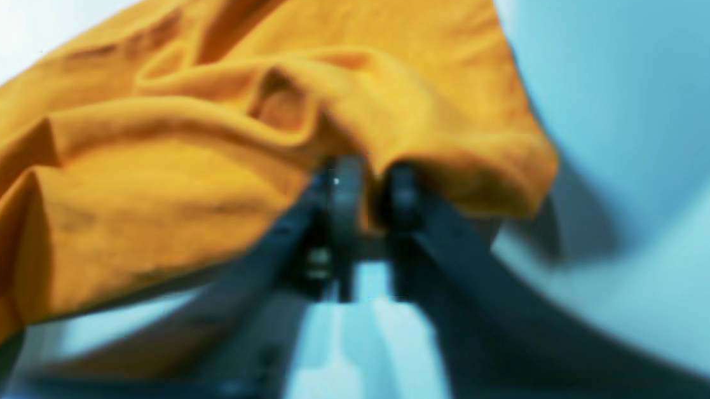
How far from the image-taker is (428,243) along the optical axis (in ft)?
0.244

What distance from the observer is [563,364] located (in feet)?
0.153

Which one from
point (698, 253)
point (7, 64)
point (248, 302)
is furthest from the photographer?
point (7, 64)

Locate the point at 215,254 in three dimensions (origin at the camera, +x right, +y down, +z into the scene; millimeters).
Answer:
(-61, 24, 155)

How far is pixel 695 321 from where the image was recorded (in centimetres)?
12.5

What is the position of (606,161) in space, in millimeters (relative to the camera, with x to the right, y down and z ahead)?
(108, -16, 145)

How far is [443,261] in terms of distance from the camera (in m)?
0.069

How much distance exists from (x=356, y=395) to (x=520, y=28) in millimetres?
190

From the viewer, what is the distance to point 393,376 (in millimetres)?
153

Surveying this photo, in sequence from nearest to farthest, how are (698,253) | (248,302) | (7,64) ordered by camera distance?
(248,302)
(698,253)
(7,64)

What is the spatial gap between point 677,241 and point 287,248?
0.153 m

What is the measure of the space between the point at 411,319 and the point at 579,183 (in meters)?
0.094

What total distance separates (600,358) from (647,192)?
0.127 meters

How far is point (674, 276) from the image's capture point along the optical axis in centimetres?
13.0

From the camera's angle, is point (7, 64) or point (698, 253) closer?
point (698, 253)

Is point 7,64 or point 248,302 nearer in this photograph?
point 248,302

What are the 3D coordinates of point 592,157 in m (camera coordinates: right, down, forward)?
(0.103, -0.018, 0.147)

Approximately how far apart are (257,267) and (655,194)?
158mm

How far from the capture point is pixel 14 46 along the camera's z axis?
0.971 feet

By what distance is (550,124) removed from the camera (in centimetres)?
15.5

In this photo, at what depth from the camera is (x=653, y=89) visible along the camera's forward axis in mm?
144

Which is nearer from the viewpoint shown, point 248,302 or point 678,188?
point 248,302

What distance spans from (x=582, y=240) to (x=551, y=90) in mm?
70
